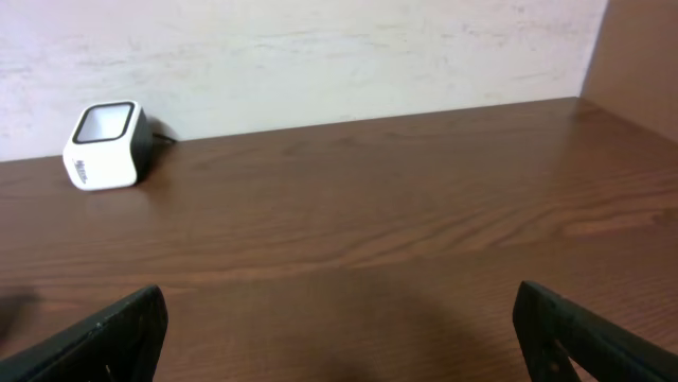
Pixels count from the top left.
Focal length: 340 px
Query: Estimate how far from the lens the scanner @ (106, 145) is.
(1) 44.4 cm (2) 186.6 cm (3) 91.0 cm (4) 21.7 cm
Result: (1) 44.4 cm
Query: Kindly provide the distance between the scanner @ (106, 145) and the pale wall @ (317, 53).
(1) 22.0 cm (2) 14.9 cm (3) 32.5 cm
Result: (3) 32.5 cm
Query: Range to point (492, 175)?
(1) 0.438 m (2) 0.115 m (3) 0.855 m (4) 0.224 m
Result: (1) 0.438 m
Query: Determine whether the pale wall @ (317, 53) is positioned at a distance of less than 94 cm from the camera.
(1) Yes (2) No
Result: (1) Yes
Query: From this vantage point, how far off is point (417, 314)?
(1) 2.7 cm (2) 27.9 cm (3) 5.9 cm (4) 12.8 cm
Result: (2) 27.9 cm
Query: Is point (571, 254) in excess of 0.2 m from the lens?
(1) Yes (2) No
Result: (1) Yes
